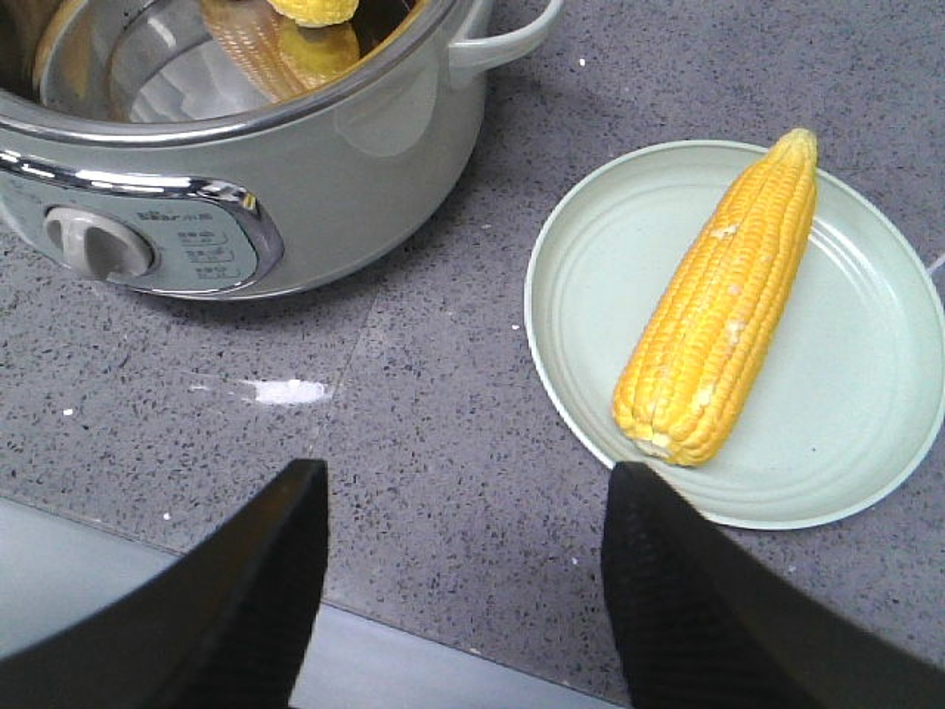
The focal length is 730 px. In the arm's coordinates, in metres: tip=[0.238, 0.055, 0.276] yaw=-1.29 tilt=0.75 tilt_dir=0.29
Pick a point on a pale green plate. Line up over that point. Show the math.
Pale green plate: pixel (871, 401)
Going straight down, the gripper lands at: (468, 581)
Offset right in the image ≈ 0.188 m
Offset up in the image ≈ 0.082 m
Image right, in the arm's axes = (cos(yaw), sin(yaw)) = (cos(-1.29), sin(-1.29)) = (0.277, -0.961)
Image up, in the arm's axes = (-sin(yaw), cos(yaw)) = (0.961, 0.277)
Move = offset right × image right + offset up × image up = 0.188 × (0.277, -0.961) + 0.082 × (0.961, 0.277) = (0.131, -0.158) m
New position = tip + move = (0.238, 0.055) + (0.131, -0.158) = (0.369, -0.103) m
Distance to move = √(0.131² + (-0.158)²) = 0.205 m
Lined up already (within 0.02 m)? 0.205 ≥ 0.02, so no
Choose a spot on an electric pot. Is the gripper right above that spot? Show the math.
Electric pot: pixel (341, 164)
Going straight down, the gripper lands at: (468, 581)
Offset right in the image ≈ -0.051 m
Offset up in the image ≈ 0.147 m
Image right, in the arm's axes = (cos(yaw), sin(yaw)) = (cos(-1.29), sin(-1.29)) = (0.277, -0.961)
Image up, in the arm's axes = (-sin(yaw), cos(yaw)) = (0.961, 0.277)
Move = offset right × image right + offset up × image up = -0.051 × (0.277, -0.961) + 0.147 × (0.961, 0.277) = (0.127, 0.090) m
New position = tip + move = (0.238, 0.055) + (0.127, 0.090) = (0.365, 0.145) m
Distance to move = √(0.127² + 0.090²) = 0.156 m
Lined up (within 0.02 m)? 0.156 ≥ 0.02, so no
